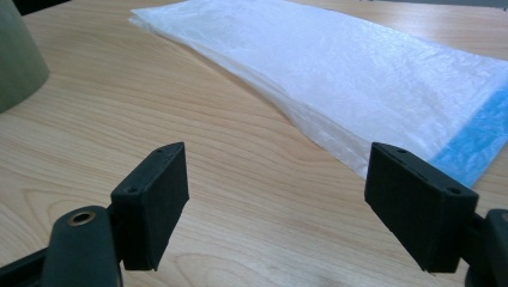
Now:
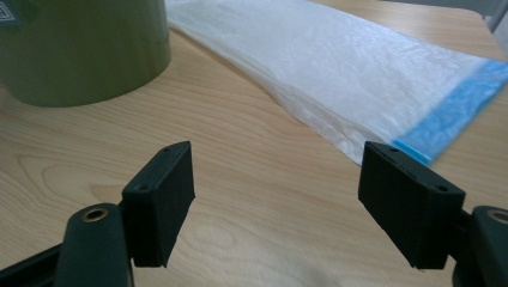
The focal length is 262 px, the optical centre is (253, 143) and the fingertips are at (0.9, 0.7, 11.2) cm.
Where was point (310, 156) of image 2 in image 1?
[330, 185]
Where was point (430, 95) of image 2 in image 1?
[460, 109]
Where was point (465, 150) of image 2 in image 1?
[504, 174]
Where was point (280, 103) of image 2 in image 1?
[295, 124]
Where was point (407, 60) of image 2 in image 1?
[431, 68]
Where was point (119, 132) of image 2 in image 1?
[127, 161]
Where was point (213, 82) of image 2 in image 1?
[223, 102]
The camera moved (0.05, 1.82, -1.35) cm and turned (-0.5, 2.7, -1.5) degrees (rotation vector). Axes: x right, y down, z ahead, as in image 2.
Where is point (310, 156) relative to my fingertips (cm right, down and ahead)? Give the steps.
Match in image 1: (330, 185)
Lens distortion: small
Without the rotation = (330, 185) rotated by (0.5, -2.7, 1.5) degrees = (316, 184)
Shift in y = 184 − 156 = 28 px
Pixels from centre = 184 − 143 = 41 px
Depth = (focal length × move down − pixels from centre × move ahead) ÷ shift = (262 × 1.82 − 41 × (-1.35)) ÷ 28 = (476.84 − (-55.35)) ÷ 28 = 532.19 ÷ 28 = 19.0 cm
Right of the camera = (x − centre x) × depth ÷ focal length = (310 − 253) × 19.0 ÷ 262 = 4.1 cm
Down from the camera = (y − centre y) × depth ÷ focal length = (156 − 143) × 19.0 ÷ 262 = 0.9 cm
Offset = (right, down, depth) − fingertips = (4.1, 0.9, 19.0) − (0.9, 0.7, 11.2) = (3.2, 0.2, 7.8) cm
Would the fingertips close on that exact spot? no
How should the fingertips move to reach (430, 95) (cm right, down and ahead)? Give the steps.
Match in image 1: (460, 109)
Lens distortion: small
Without the rotation = (460, 109) rotated by (0.5, -2.7, 1.5) degrees = (442, 113)
Shift in y = 113 − 95 = 18 px
Pixels from centre = 113 − 143 = -30 px
Depth = (focal length × move down − pixels from centre × move ahead) ÷ shift = (262 × 1.82 − (-30) × (-1.35)) ÷ 18 = (476.84 − 40.5) ÷ 18 = 436.34 ÷ 18 = 24.2 cm
Right of the camera ≈ 16.6 cm
Down from the camera ≈ -4.5 cm
Offset = (right, down, depth) − fingertips = (16.6, -4.5, 24.2) − (0.9, 0.7, 11.2) = (15.7, -5.2, 13.0) cm
Would the fingertips close on that exact spot? no
